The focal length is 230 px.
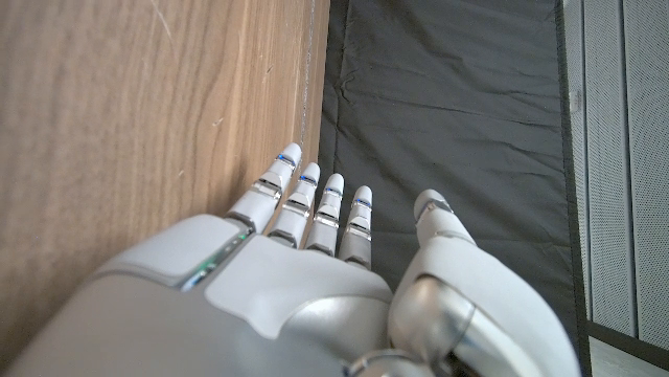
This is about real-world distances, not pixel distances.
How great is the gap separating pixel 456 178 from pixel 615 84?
1.492 meters

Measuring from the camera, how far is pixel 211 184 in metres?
0.145

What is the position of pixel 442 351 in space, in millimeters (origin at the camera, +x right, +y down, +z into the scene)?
(24, 33, 54)

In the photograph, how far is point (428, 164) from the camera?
2.372 feet

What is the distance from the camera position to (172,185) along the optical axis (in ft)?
0.369

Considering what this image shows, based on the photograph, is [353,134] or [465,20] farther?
[465,20]

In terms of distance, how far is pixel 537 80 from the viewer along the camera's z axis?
801 mm

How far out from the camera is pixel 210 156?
0.142 meters

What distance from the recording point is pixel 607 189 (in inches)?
52.30

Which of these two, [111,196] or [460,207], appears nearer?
[111,196]

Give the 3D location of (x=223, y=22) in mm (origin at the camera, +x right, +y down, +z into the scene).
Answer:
(-72, -101, 145)

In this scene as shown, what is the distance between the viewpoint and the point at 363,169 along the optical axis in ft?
2.309

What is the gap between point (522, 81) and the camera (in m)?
0.795

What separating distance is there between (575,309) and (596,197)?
1.096m

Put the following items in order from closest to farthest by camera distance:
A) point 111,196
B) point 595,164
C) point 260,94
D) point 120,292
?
point 120,292 → point 111,196 → point 260,94 → point 595,164

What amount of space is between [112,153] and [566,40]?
1.267 m

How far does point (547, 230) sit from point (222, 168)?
0.934 meters

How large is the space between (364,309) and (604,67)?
2221 mm

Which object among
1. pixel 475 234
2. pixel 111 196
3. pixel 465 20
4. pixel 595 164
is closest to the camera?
pixel 111 196

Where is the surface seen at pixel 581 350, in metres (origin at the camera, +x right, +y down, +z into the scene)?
(0.722, 0.421, 0.691)

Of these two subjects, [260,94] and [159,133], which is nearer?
[159,133]

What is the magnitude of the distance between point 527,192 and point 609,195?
3.613 ft

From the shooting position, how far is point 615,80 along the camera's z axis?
4.437 feet
